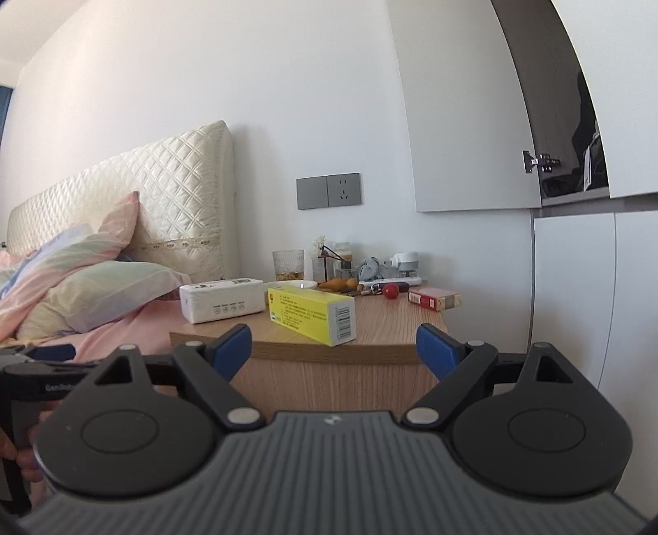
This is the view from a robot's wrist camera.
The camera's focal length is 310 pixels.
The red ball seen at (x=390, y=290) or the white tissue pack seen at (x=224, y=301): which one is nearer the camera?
white tissue pack

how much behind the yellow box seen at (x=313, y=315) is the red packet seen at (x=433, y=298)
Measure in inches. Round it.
4

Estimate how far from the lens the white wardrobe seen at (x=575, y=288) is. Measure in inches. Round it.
19

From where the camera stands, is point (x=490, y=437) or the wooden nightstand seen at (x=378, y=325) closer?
point (x=490, y=437)

